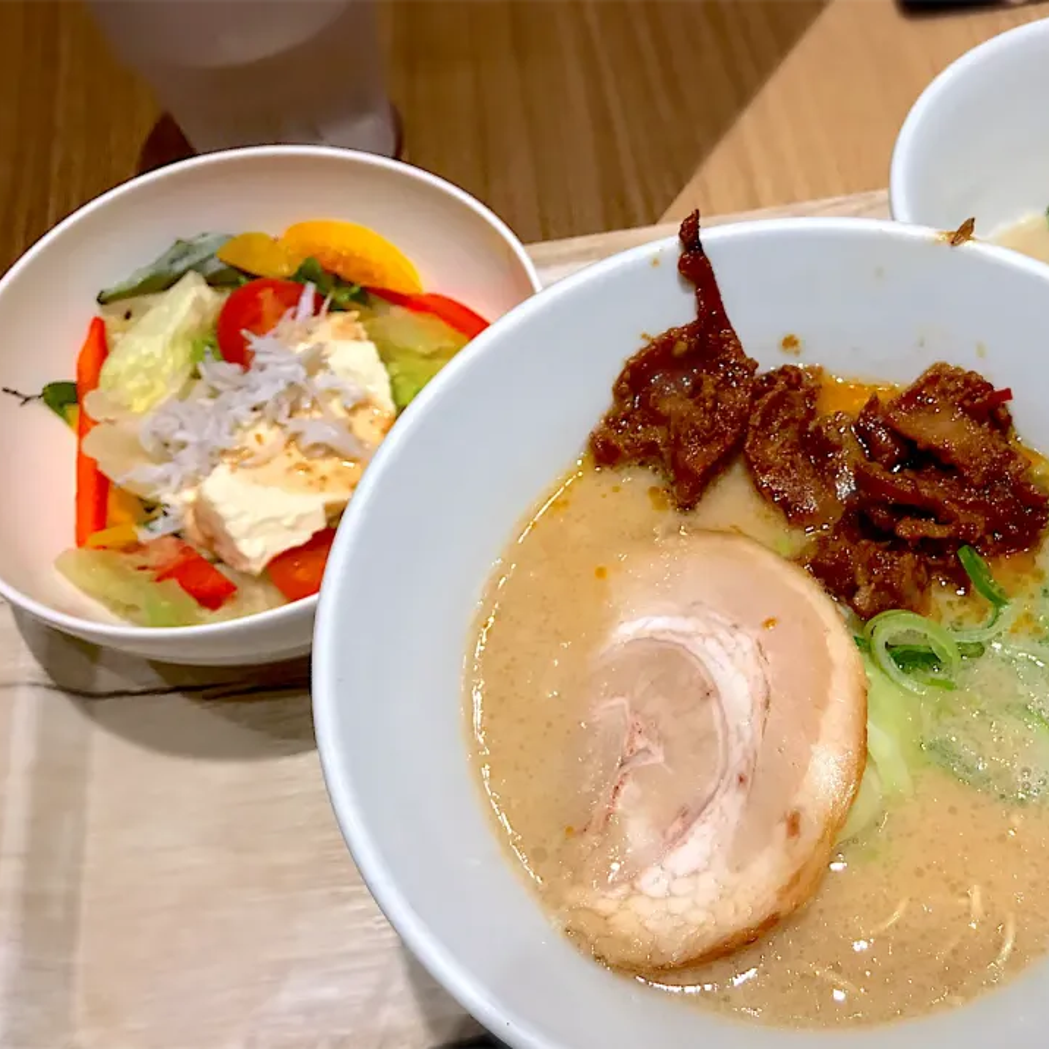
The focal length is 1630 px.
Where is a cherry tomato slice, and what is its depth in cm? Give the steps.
Location: (254, 314)
Endpoints: (219, 352), (286, 280)
Span in pixels = √((286 - 219)² + (352 - 280)²) = 98 px
Physical span ≈ 2.5 cm
Distance = focal length · physical span / span in pixels = 1630 · 2.5 / 98 = 41.6 cm
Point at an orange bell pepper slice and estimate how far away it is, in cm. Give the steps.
Location: (352, 254)
Endpoints: (287, 229), (421, 280)
Span in pixels = √((421 - 287)² + (280 - 229)²) = 143 px
Physical span ≈ 3.7 cm
Distance = focal length · physical span / span in pixels = 1630 · 3.7 / 143 = 42.2 cm
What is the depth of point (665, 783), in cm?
29.2
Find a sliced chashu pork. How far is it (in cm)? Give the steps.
Location: (715, 752)
Endpoints: (671, 967), (755, 545)
Span in pixels = √((755 - 671)² + (967 - 545)²) = 430 px
Physical span ≈ 7.7 cm
Distance = focal length · physical span / span in pixels = 1630 · 7.7 / 430 = 29.2 cm
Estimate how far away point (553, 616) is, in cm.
31.4
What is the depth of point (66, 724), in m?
0.357
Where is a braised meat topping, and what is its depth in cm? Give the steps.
Location: (831, 459)
Endpoints: (620, 375), (1042, 538)
Span in pixels = √((1042 - 620)² + (538 - 375)²) = 452 px
Physical span ≈ 8.9 cm
Distance = focal length · physical span / span in pixels = 1630 · 8.9 / 452 = 32.1 cm
